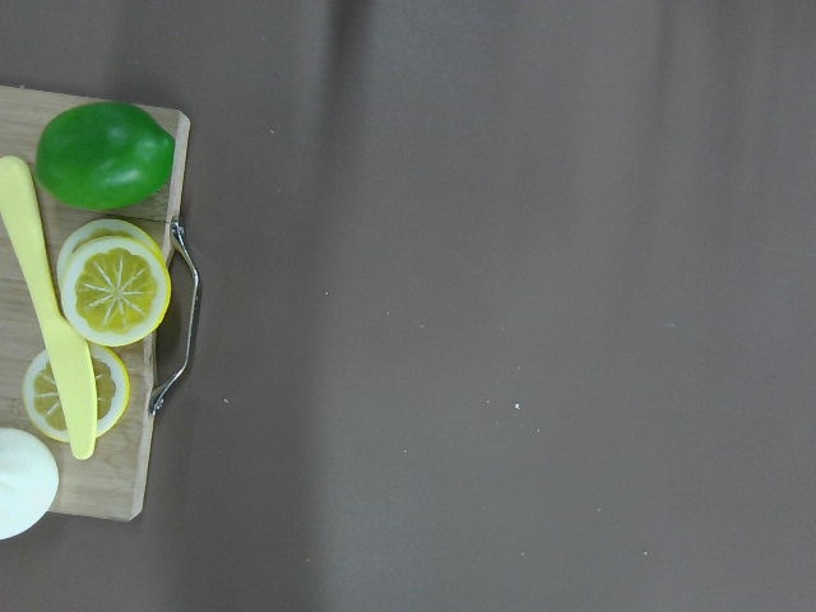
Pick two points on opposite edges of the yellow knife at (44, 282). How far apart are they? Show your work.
True span ≈ 16.7 cm
Edges: (7, 157), (94, 445)
Span in pixels = √((94 − 7)² + (445 − 157)²) = 301 px
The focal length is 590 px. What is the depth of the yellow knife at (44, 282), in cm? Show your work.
Distance from the camera = focal length × true span / span in pixels = 590 × 16.7 / 301 = 32.7 cm
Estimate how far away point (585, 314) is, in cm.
36.4
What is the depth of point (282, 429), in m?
0.358
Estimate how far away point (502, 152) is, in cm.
36.0
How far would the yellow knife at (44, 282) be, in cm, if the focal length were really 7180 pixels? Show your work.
Distance from the camera = focal length × true span / span in pixels = 7180 × 16.7 / 301 = 398.4 cm
